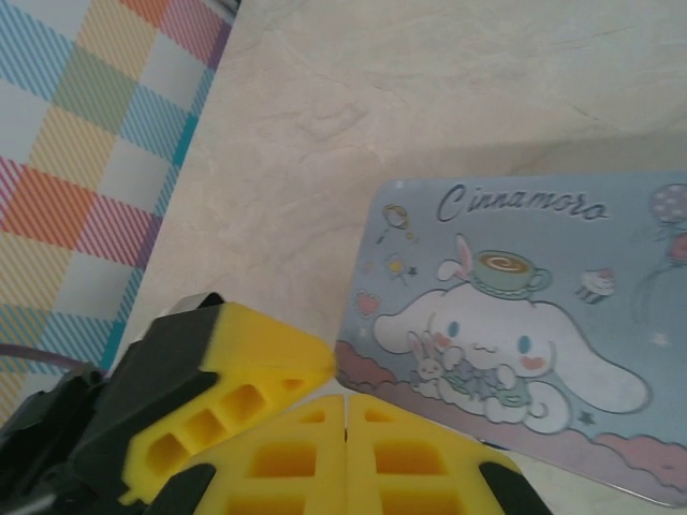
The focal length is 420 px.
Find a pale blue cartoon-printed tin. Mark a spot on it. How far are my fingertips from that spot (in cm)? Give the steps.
Where the fingertips would meet: at (345, 417), depth ≈ 9.3 cm
Pale blue cartoon-printed tin: at (513, 315), depth ≈ 19.6 cm
Forward = object depth - fingertip depth = 19.6 - 9.3 = 10.3 cm
Right of the fingertips ≈ 8.0 cm
Down from the fingertips ≈ -0.8 cm
Distance = sqrt(forward^2 + right^2 + down^2) = sqrt(10.3^2 + 8.0^2 + (-0.8)^2) = 13.1 cm
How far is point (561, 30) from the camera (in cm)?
30.3
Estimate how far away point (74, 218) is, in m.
0.579
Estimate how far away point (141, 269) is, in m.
0.658
